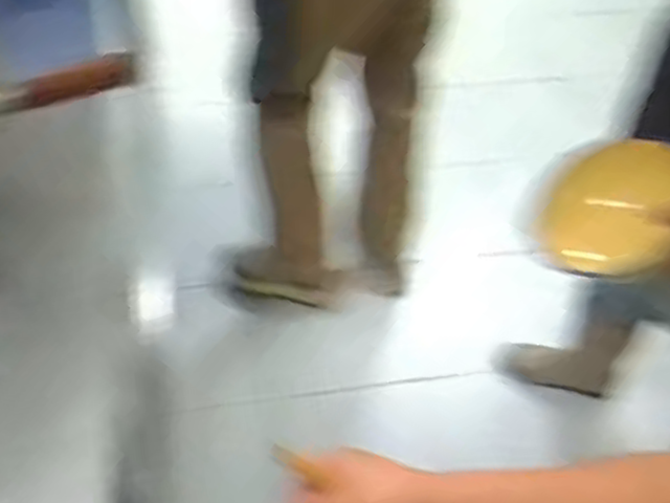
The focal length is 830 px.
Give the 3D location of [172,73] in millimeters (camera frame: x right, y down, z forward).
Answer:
(-436, -477, 2265)

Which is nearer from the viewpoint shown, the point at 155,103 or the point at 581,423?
the point at 581,423

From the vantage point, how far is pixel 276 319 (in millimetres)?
1764

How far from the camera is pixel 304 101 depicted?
5.153 feet

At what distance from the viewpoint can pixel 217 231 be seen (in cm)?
177.4

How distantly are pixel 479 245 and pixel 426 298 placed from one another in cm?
16.8

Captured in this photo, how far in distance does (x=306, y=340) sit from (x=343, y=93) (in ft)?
1.780

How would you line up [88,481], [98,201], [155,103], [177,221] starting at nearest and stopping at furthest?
1. [88,481]
2. [98,201]
3. [177,221]
4. [155,103]

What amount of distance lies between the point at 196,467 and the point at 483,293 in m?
0.727

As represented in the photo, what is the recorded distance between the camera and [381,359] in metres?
1.831

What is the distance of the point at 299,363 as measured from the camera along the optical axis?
1806mm

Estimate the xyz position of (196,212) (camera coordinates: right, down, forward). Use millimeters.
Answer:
(-295, -84, 1796)

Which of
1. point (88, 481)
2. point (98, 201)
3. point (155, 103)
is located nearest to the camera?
point (88, 481)

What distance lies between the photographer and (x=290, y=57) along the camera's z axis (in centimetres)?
149.3

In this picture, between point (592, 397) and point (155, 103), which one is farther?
point (155, 103)

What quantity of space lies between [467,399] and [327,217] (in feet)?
1.535

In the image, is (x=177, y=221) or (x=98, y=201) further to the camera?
(x=177, y=221)

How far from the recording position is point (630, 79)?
1128 millimetres

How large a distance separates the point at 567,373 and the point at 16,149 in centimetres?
111.2

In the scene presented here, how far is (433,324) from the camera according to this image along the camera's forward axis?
1.831 metres

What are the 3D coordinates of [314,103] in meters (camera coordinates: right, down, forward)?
(-0.038, -0.279, 1.573)

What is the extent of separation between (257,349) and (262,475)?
1.001ft

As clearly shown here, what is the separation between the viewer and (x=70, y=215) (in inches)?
58.68
